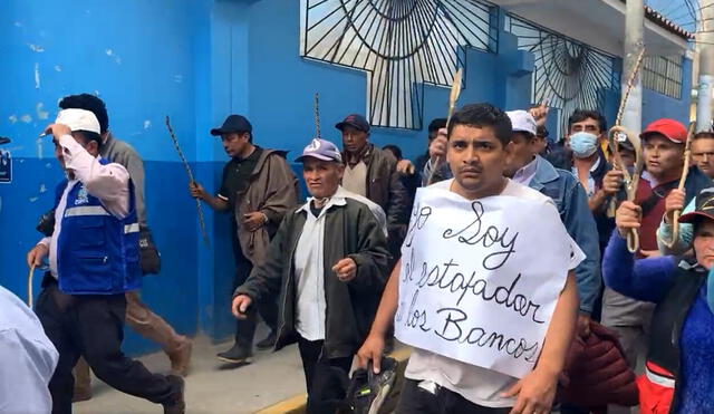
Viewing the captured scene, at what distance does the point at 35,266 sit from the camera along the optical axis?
357cm

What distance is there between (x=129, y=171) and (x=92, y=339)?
1.11 metres

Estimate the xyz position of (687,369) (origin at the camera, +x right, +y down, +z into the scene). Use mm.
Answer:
(1057, 521, 2316)

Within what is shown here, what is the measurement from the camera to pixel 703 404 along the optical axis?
225 centimetres

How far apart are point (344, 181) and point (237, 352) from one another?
5.06 ft

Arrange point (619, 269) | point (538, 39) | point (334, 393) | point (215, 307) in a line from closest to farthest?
point (619, 269)
point (334, 393)
point (215, 307)
point (538, 39)

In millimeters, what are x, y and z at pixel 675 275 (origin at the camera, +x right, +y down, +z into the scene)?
(1128, 241, 2566)

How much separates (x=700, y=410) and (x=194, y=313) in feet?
12.9

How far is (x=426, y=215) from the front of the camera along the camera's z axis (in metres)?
2.53

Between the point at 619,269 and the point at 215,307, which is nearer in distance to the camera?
the point at 619,269

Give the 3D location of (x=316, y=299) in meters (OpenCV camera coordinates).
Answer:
(-0.19, 0.44, 3.44)

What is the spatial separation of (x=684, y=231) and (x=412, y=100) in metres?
5.37

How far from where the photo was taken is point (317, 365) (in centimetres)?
341

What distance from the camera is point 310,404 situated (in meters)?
3.35

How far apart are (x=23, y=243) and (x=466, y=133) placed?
317cm

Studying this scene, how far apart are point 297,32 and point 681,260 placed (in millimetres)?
4233

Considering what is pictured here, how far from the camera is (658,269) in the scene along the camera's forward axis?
264cm

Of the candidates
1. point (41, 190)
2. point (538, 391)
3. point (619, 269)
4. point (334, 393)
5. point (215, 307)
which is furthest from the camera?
point (215, 307)

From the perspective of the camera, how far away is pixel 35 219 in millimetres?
4457

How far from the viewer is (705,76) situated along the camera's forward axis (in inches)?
396

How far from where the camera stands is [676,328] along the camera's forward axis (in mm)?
2389

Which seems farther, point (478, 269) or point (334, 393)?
point (334, 393)

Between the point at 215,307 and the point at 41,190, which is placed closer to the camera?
the point at 41,190
